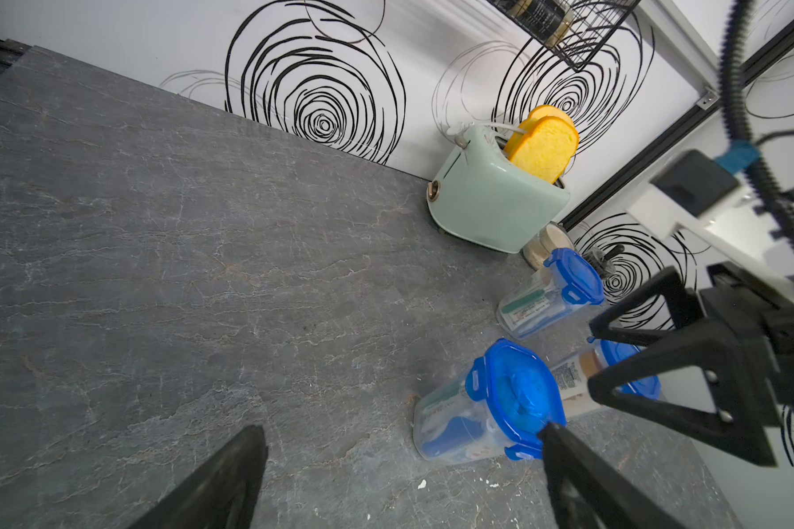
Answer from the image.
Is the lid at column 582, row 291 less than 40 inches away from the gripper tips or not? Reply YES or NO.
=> YES.
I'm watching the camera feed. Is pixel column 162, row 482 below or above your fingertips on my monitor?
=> Below.
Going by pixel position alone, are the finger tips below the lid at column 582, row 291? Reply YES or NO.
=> YES.
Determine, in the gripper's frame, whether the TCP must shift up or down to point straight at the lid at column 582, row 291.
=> Down.
